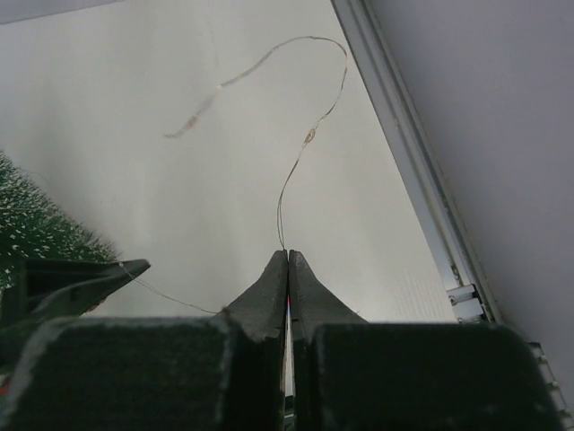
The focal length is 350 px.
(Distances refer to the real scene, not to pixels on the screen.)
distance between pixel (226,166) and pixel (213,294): 186 millimetres.
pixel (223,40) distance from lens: 591 millimetres.
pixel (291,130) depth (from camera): 536 millimetres.
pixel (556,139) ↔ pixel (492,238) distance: 165 millimetres.
